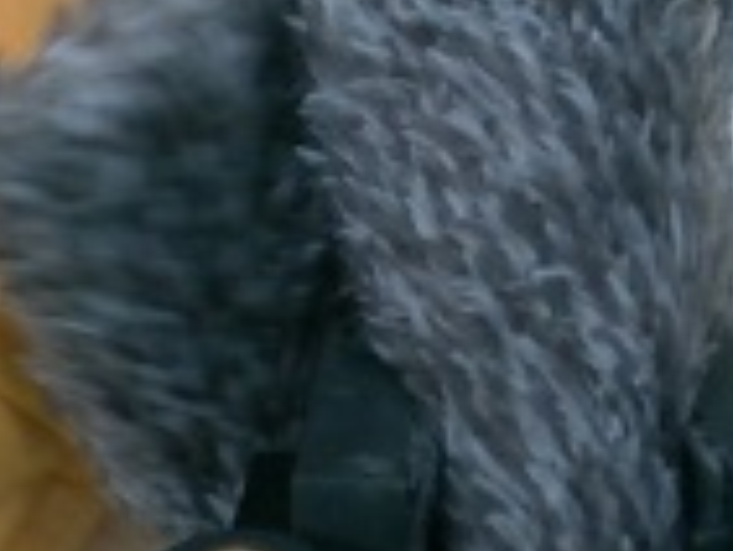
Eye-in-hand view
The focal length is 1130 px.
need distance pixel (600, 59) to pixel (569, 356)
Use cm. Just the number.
2.2
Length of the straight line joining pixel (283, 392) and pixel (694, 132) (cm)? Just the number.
4.0
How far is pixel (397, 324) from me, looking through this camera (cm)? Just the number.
8.3
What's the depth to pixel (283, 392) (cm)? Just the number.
9.7
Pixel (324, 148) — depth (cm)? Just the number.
8.7
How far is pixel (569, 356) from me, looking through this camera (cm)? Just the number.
7.7
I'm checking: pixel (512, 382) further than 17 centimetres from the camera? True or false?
False
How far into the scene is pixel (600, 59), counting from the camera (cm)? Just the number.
8.1
